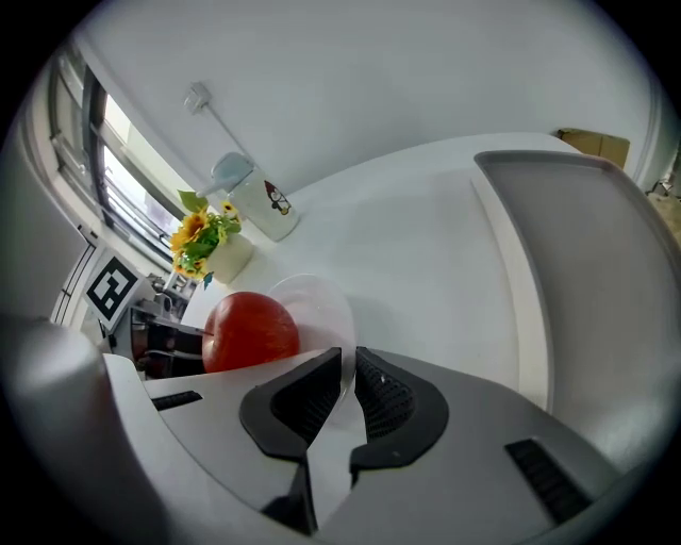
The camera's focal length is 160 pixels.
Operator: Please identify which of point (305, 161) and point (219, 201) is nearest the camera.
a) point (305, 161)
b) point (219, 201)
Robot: a) point (305, 161)
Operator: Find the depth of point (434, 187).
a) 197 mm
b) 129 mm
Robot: a) 197 mm
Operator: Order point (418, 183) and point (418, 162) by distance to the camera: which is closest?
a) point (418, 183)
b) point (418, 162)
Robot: a) point (418, 183)
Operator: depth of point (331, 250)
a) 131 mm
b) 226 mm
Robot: b) 226 mm
